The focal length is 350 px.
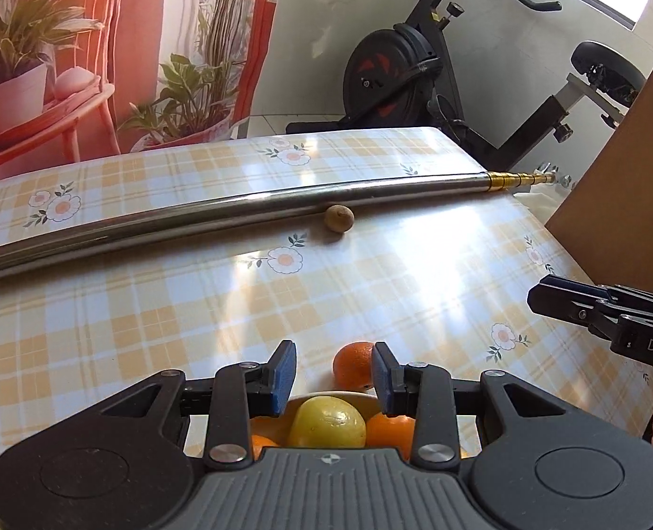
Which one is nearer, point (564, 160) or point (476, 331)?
point (476, 331)

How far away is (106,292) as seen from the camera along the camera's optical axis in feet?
0.755

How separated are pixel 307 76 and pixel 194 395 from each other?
1.497m

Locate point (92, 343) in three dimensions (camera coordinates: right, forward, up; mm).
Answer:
(-163, 202, -54)

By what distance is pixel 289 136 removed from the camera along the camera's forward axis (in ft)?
1.458

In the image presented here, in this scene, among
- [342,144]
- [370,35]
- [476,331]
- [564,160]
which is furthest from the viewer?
[370,35]

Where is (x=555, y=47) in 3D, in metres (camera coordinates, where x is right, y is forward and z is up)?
(0.749, 0.808, 0.717)

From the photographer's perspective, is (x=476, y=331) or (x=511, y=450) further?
(x=476, y=331)

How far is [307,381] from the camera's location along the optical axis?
0.233 metres

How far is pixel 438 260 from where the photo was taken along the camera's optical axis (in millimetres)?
349

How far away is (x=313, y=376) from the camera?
9.33 inches

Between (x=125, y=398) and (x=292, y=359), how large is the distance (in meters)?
0.071

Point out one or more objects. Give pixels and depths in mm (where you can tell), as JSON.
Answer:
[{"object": "yellow plaid flowered cloth", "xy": [102, 324], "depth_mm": 213}, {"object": "yellow-green citrus", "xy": [328, 422], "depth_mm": 172}, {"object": "brown board", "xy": [646, 159]}, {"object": "small brown fruit", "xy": [339, 218], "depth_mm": 321}, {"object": "steel pole", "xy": [197, 220], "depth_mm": 273}, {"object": "fruit plate", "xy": [339, 395]}]

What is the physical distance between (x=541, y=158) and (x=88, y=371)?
107.9 centimetres

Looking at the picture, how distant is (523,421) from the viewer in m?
0.063

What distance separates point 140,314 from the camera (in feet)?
0.750

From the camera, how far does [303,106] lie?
4.718 feet

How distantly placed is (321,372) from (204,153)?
279 mm
